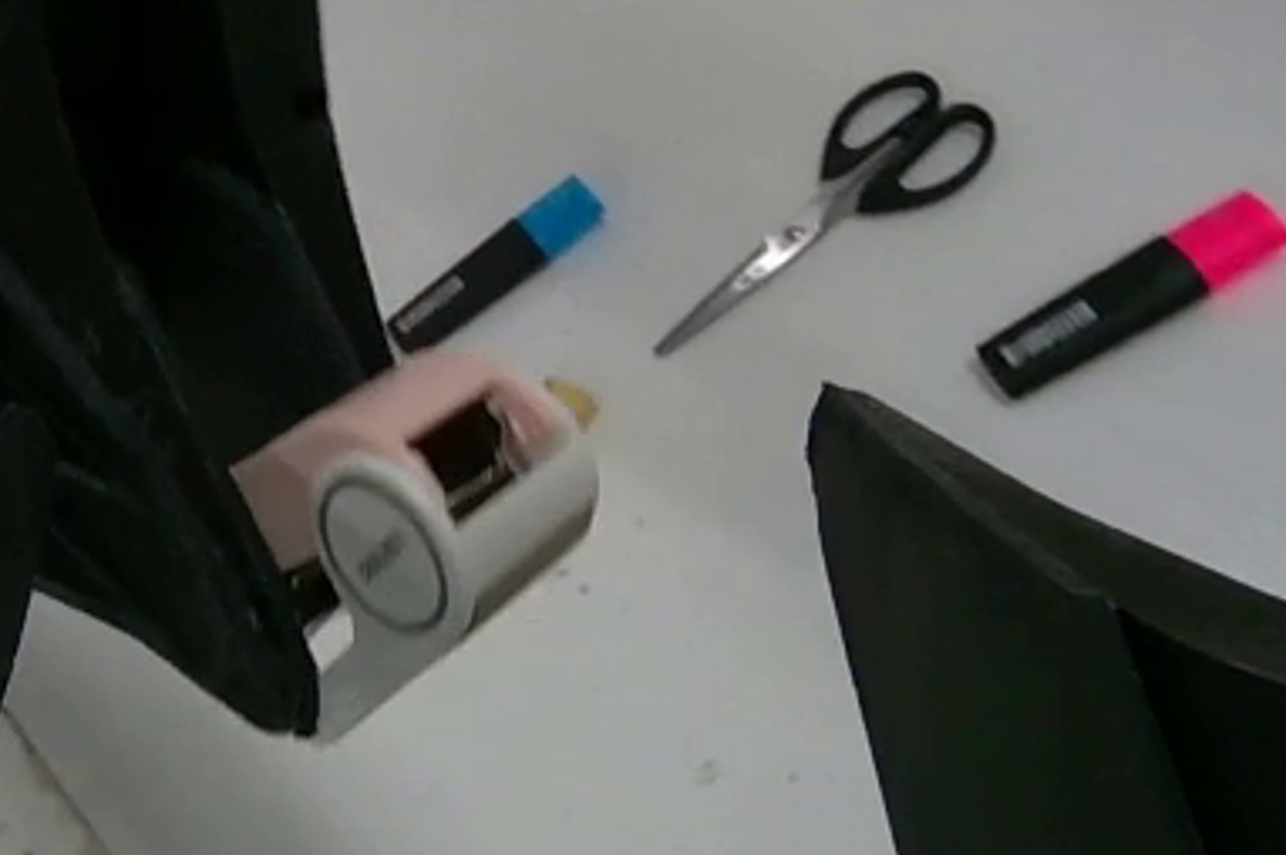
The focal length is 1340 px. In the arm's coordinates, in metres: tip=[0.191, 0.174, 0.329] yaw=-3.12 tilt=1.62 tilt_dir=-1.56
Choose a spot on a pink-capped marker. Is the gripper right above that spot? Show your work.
Pink-capped marker: pixel (1233, 237)
Going straight down, the gripper lands at: (472, 486)
Offset right in the image ≈ 0.164 m
Offset up in the image ≈ 0.213 m
Image right, in the arm's axes = (cos(yaw), sin(yaw)) = (cos(-3.12), sin(-3.12)) = (-1.000, -0.022)
Image up, in the arm's axes = (-sin(yaw), cos(yaw)) = (0.022, -1.000)
Move = offset right × image right + offset up × image up = 0.164 × (-1.000, -0.022) + 0.213 × (0.022, -1.000) = (-0.159, -0.217) m
Target = tip + move = (0.191, 0.174) + (-0.159, -0.217) = (0.032, -0.043) m
Length of the move = √((-0.159)² + (-0.217)²) = 0.269 m
Lined up (within 0.02 m)? 0.269 ≥ 0.02, so no
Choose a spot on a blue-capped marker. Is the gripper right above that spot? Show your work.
Blue-capped marker: pixel (560, 220)
Going straight down, the gripper lands at: (472, 486)
Offset right in the image ≈ -0.067 m, ignoring height (the point only appears right of the landing spot because of the viewpoint)
Offset up in the image ≈ 0.304 m
Image right, in the arm's axes = (cos(yaw), sin(yaw)) = (cos(-3.12), sin(-3.12)) = (-1.000, -0.022)
Image up, in the arm's axes = (-sin(yaw), cos(yaw)) = (0.022, -1.000)
Move = offset right × image right + offset up × image up = -0.067 × (-1.000, -0.022) + 0.304 × (0.022, -1.000) = (0.074, -0.303) m
Target = tip + move = (0.191, 0.174) + (0.074, -0.303) = (0.265, -0.129) m
Length of the move = √(0.074² + (-0.303)²) = 0.312 m
Lined up (within 0.02 m)? 0.312 ≥ 0.02, so no
